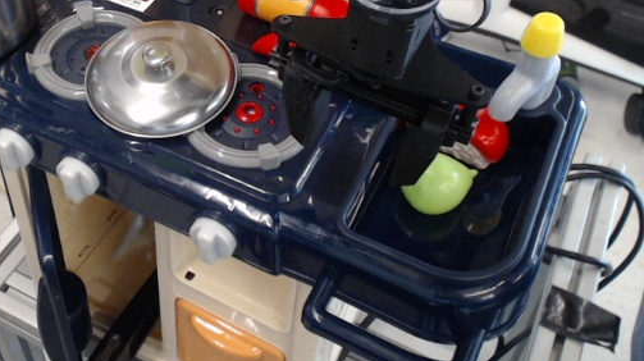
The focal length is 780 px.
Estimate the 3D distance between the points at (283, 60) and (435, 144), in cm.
8.1
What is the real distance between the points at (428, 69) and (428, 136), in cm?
3.0
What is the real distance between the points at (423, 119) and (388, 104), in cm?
1.8
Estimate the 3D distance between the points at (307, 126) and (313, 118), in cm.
0.6
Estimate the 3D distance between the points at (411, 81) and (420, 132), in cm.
2.5
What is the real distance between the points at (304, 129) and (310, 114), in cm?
0.8
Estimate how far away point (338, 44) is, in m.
0.35
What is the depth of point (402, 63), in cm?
33.0
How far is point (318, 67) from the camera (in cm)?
36.8
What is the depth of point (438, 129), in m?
0.34
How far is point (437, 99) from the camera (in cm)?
34.7
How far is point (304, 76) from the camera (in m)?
0.36
